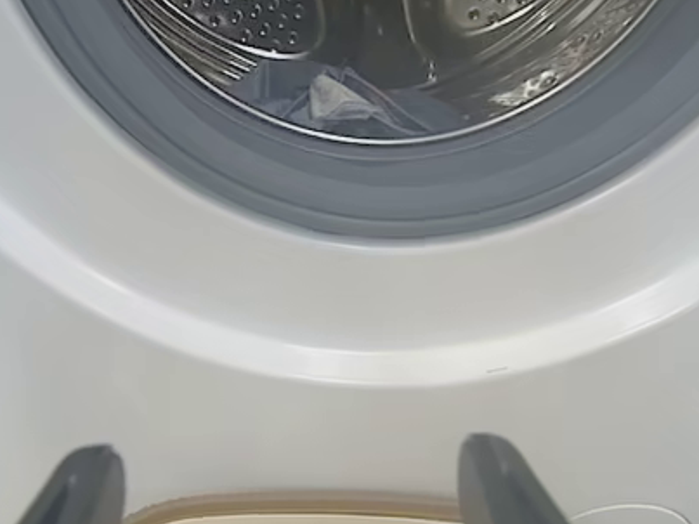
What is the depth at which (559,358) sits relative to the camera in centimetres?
43.2

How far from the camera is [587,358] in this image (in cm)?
43.2

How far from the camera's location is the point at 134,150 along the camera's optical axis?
0.366m

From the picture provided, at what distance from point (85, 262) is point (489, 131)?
19.7 cm

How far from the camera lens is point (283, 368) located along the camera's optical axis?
429 millimetres

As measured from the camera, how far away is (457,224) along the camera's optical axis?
40.3cm

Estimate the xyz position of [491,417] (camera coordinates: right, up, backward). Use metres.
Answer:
(0.074, -0.082, -0.454)

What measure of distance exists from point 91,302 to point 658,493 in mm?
338

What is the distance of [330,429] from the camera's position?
0.453 metres

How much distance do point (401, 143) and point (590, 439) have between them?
195 mm

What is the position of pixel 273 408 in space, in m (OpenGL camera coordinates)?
(-0.041, -0.077, -0.442)

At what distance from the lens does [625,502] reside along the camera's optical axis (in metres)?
0.504

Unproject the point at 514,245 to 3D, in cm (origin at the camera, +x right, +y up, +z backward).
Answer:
(7.6, 0.7, -41.1)

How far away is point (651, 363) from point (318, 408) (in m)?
0.169

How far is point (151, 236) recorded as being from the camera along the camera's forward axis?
39.2cm

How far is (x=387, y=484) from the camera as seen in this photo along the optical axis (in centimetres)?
48.4
